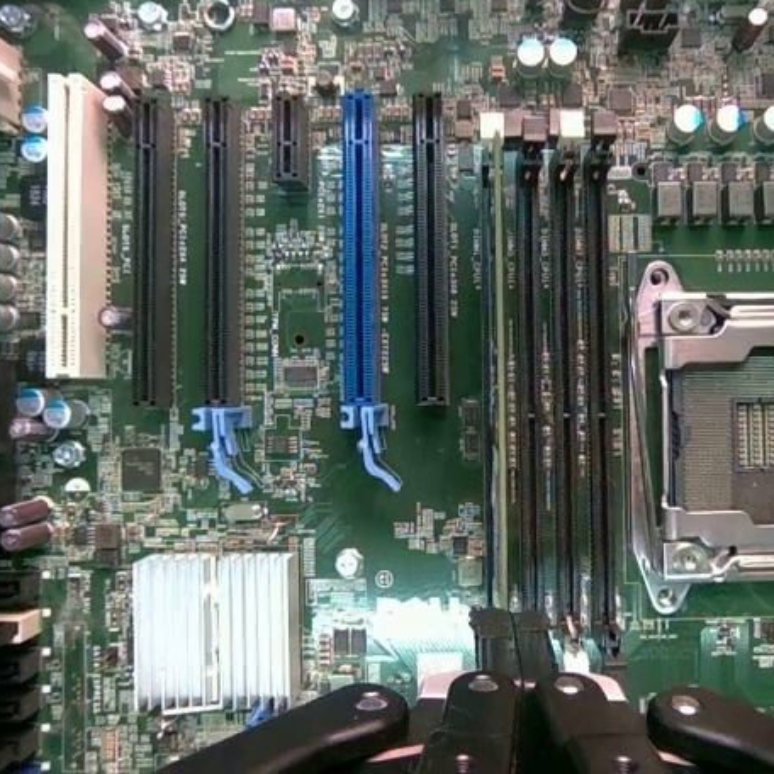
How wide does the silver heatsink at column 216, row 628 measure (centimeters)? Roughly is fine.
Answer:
5 cm
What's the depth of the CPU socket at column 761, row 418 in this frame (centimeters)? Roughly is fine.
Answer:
20 cm
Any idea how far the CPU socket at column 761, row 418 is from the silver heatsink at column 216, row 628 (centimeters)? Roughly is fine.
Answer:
17 cm
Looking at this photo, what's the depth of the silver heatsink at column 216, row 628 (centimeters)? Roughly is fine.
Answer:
19 cm
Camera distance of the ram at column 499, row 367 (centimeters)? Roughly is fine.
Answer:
19 cm
